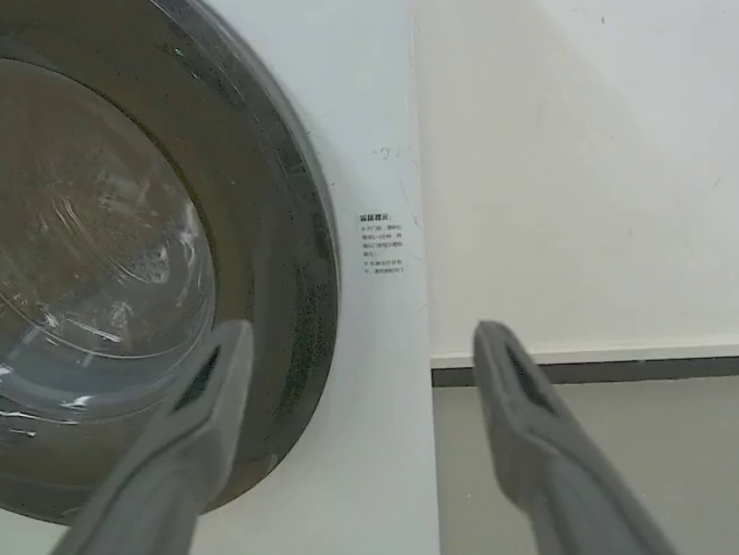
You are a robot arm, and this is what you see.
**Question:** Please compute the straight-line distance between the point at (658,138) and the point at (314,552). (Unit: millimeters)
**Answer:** 753 mm.

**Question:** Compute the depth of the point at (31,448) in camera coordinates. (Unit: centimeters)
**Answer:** 48.5 cm.

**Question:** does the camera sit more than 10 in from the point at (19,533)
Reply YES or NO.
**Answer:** YES.

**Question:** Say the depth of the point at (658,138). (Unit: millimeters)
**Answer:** 854 mm.

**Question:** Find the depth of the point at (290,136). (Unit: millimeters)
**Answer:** 341 mm.

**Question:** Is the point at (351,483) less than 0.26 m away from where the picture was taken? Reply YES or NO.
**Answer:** NO.

